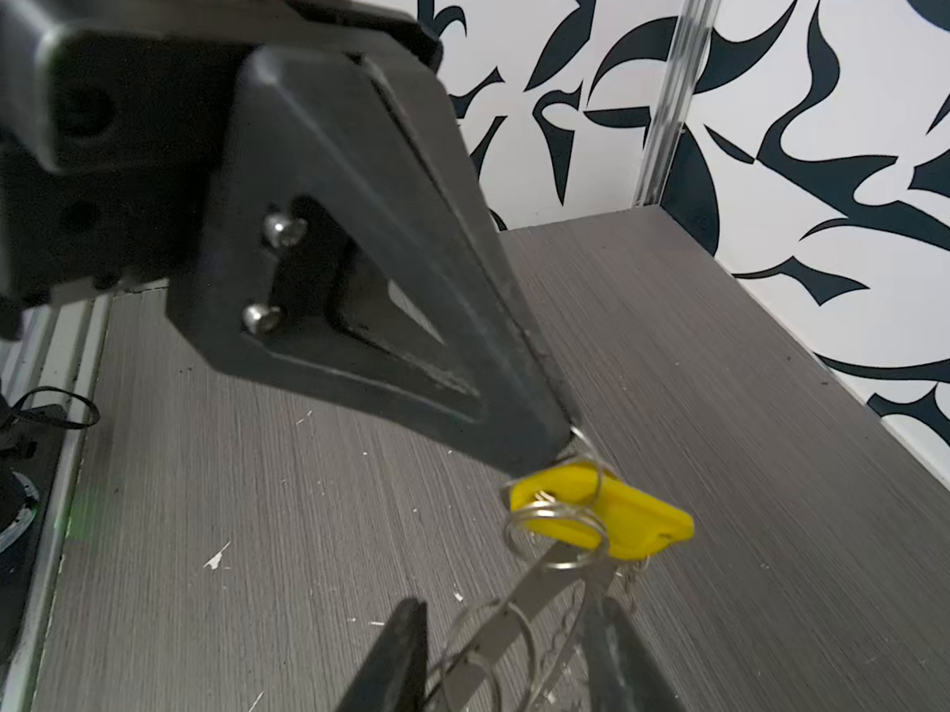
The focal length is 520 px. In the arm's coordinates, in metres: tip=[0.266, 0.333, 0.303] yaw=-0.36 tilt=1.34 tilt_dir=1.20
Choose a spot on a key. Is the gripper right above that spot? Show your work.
Key: at (613, 513)
Going straight down, the gripper lands at: (505, 621)
Gap right in the picture ≈ 0.021 m
Gap up in the picture ≈ 0.019 m
Picture right, in the arm's axes = (cos(yaw), sin(yaw)) = (cos(-0.36), sin(-0.36)) = (0.936, -0.352)
Picture up, in the arm's axes = (-sin(yaw), cos(yaw)) = (0.352, 0.936)
Move = gap right * picture right + gap up * picture up = 0.021 * (0.936, -0.352) + 0.019 * (0.352, 0.936) = (0.026, 0.010) m
New position = tip + move = (0.266, 0.333) + (0.026, 0.010) = (0.292, 0.343) m
Length of the move = sqrt(0.026^2 + 0.010^2) = 0.028 m
Lined up (within 0.02 m)? 0.028 >= 0.02, so no
